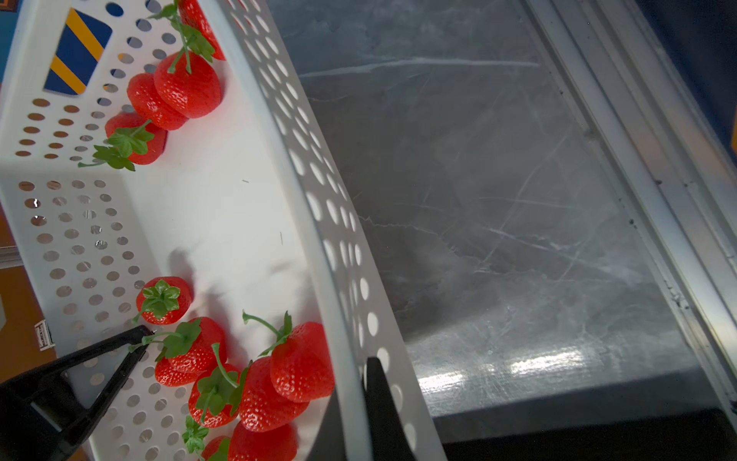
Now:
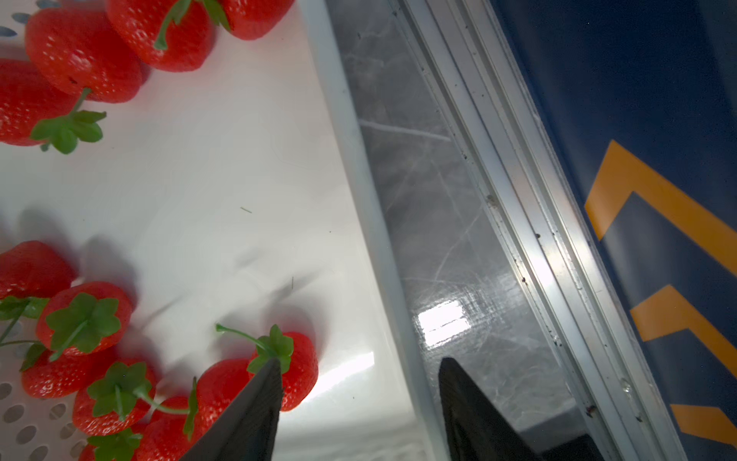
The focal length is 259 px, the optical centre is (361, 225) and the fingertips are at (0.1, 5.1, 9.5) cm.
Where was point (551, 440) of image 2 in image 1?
[660, 406]
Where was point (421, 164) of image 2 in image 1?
[509, 91]
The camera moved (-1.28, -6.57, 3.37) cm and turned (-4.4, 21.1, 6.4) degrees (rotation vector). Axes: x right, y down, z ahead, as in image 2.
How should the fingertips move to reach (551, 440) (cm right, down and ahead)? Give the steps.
Match in image 1: (660, 406)
Lens distortion: small
With the camera's turn undone = (660, 406) rotated by (4.4, -21.1, -6.4) degrees = (503, 316)
Parallax in y = 316 − 440 = -124 px
Pixels from centre = 316 − 225 = 91 px
Depth = (focal length × move down − pixels from centre × move ahead) ÷ parallax = (259 × (-6.57) − 91 × 3.37) ÷ (-124) = (-1701.63 − 306.67) ÷ (-124) = -2008.3 ÷ (-124) = 16.2 cm
Right of the camera ≈ 12.0 cm
Down from the camera ≈ 12.6 cm
Offset = (right, down, depth) − fingertips = (12.0, 12.6, 16.2) − (0.1, 5.1, 9.5) = (11.9, 7.5, 6.7) cm
Between the fingers? no
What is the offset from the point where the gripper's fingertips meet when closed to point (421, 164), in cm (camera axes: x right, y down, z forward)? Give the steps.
Match in image 1: (509, 91)
Lens distortion: small
With the camera's turn undone = (509, 91) rotated by (4.4, -21.1, -6.4) degrees = (389, 73)
Parallax in y = 73 − 164 = -91 px
Pixels from centre = 73 − 225 = -152 px
Depth = (focal length × move down − pixels from centre × move ahead) ÷ parallax = (259 × (-6.57) − (-152) × 3.37) ÷ (-91) = (-1701.63 − (-512.24)) ÷ (-91) = -1189.39 ÷ (-91) = 13.1 cm
Right of the camera ≈ 3.1 cm
Down from the camera ≈ -2.9 cm
Offset = (right, down, depth) − fingertips = (3.1, -2.9, 13.1) − (0.1, 5.1, 9.5) = (3.0, -8.0, 3.6) cm
Between the fingers? no
